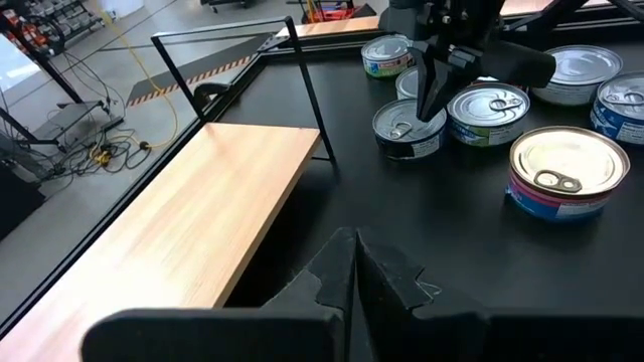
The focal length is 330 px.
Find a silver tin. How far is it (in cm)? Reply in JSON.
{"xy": [410, 139], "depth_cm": 36.8}
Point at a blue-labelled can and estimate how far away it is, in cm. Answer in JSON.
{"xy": [569, 164], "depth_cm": 27.9}
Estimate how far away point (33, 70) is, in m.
3.03
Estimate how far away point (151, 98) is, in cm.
295.4
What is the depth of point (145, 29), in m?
4.50
